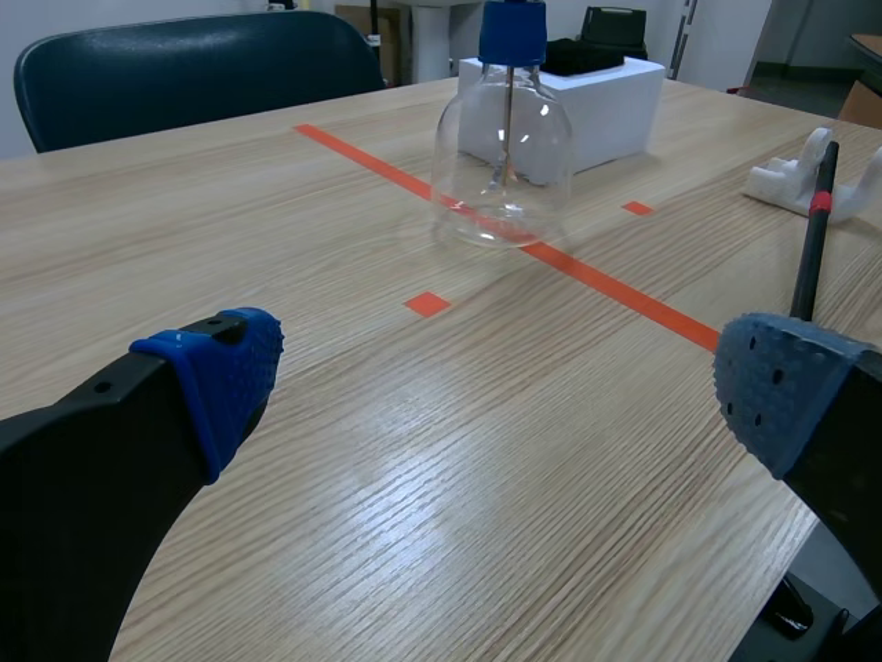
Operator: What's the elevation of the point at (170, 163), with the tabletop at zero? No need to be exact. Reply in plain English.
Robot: Its height is 0 inches.
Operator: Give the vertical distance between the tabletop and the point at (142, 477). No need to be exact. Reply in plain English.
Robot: It's 4 inches up.
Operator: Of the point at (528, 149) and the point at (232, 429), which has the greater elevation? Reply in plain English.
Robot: The point at (232, 429) is higher.
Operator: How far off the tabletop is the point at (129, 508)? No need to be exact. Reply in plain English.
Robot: Its height is 4 inches.
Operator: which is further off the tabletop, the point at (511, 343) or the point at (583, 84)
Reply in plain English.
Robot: It's the point at (583, 84).
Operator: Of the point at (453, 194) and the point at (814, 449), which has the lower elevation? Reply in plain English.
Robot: It's the point at (453, 194).
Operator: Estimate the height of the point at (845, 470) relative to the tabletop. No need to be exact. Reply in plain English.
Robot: It's 5 inches up.
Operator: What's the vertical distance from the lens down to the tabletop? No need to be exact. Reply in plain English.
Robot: The camera is at 7 inches.
